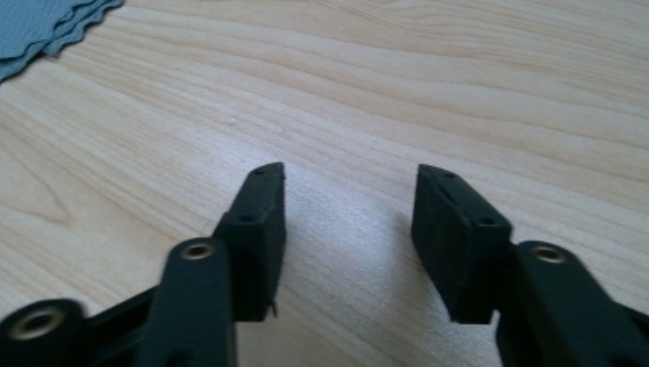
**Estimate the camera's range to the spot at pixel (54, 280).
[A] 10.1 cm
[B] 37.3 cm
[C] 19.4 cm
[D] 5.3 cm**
[A]

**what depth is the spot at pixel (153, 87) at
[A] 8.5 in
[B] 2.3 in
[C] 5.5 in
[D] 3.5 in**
[C]

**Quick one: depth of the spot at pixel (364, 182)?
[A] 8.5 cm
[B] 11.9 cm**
[B]

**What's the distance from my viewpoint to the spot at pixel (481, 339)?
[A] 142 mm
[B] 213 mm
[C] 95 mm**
[C]

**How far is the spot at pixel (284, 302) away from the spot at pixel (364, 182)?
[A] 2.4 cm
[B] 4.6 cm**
[B]

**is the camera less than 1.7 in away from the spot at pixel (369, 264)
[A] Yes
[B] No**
[B]

